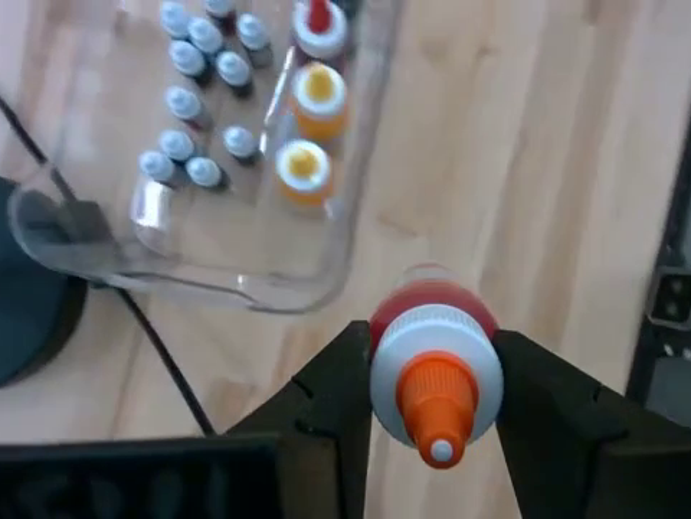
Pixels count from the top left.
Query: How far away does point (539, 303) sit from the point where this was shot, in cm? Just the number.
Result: 36.4
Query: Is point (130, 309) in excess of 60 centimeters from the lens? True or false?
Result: False.
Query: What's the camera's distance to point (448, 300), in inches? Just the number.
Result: 4.0
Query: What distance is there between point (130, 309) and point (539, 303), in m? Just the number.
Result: 0.312
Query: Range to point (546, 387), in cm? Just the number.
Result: 7.4
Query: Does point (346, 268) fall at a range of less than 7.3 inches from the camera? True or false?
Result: False.
